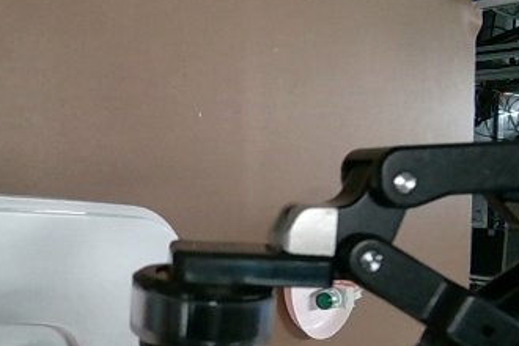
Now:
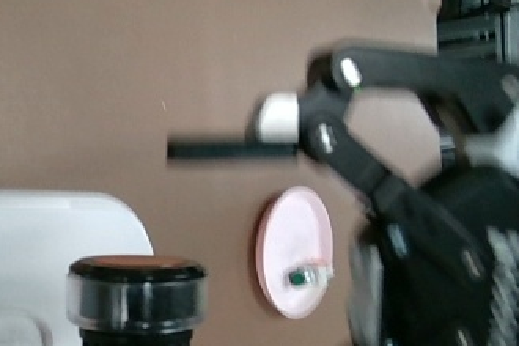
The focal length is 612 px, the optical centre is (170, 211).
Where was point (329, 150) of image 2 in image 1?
moved
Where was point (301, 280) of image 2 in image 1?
[327, 302]
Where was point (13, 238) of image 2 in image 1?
[46, 247]
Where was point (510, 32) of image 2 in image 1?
out of view
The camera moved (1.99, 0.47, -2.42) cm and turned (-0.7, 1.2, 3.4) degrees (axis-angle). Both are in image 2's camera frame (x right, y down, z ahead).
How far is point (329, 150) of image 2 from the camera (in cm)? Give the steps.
In image 1: it moved, so can't triangulate
Depth ~ 18.9 cm
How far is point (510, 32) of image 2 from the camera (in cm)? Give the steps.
In image 1: out of view, so can't triangulate
Depth ~ 171.9 cm
